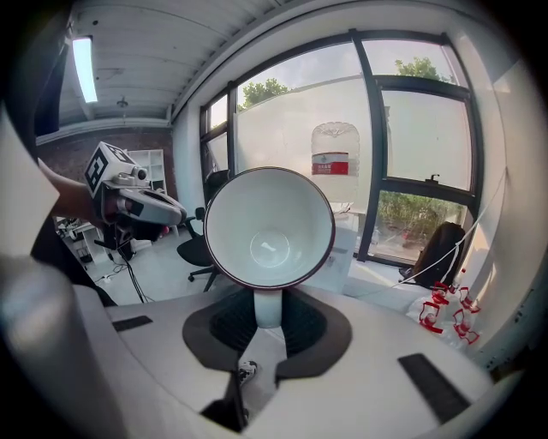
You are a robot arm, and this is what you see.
Q1. Distance of the surface at [238, 309] from the lens?
A1. roughly 0.068m

Q2. whats closer to the camera the surface at [207, 288] or the surface at [253, 213]
A2. the surface at [253, 213]

Q3. What's the camera's distance to the surface at [183, 150]?
A3. roughly 2.123m

Q4. How far are the surface at [207, 288] and the surface at [183, 150] from each other?
A4. roughly 2.562m

Q5. Please tell me the depth of the surface at [311, 121] as seen from the camera.
A5. roughly 1.060m

